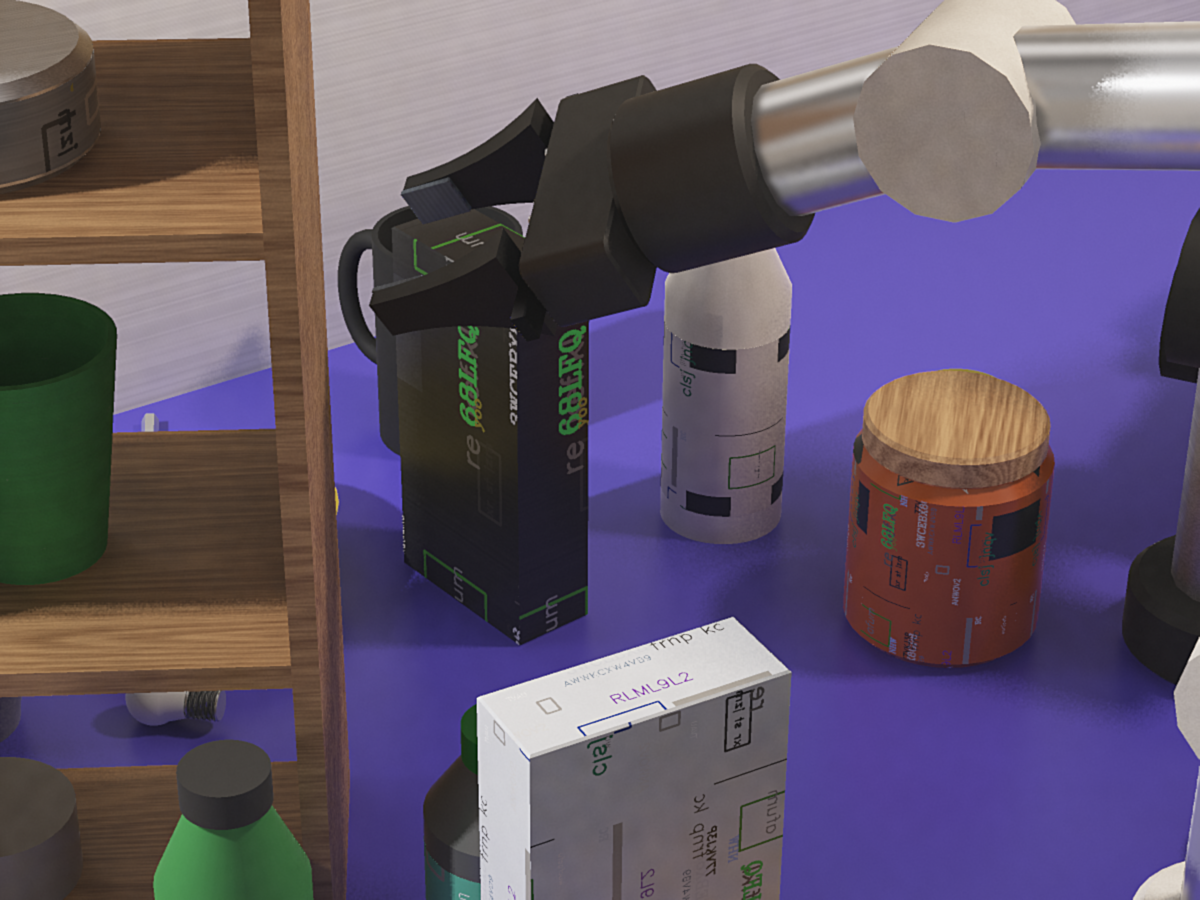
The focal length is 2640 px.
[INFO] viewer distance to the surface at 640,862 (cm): 83.3
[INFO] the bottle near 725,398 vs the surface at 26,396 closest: surface at 26,396
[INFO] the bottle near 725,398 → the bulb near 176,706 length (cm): 28.1
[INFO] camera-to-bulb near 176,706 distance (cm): 108.7
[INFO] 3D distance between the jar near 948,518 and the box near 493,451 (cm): 19.3
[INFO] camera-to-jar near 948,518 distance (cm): 109.3
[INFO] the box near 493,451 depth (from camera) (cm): 111.4
